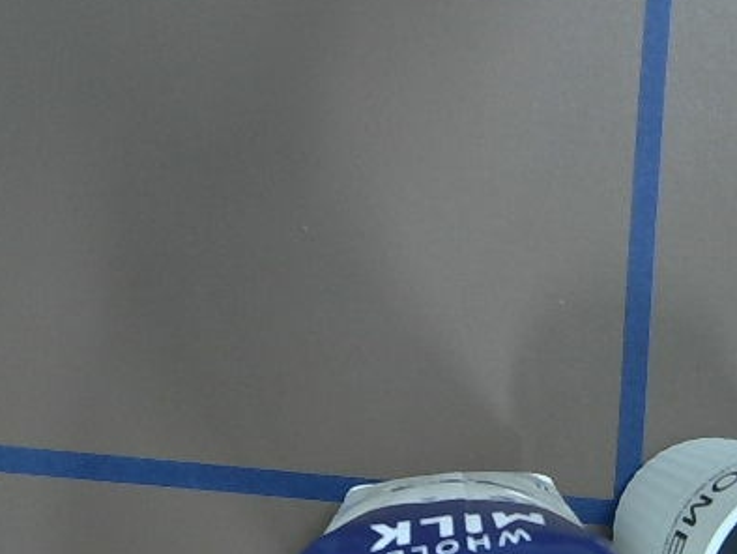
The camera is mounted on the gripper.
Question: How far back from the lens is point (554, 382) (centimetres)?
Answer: Approx. 32.4 centimetres

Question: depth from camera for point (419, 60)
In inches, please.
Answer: Approx. 13.2 inches

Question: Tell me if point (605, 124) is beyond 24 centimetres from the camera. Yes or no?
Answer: Yes

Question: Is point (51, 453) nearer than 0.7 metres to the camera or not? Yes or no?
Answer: Yes

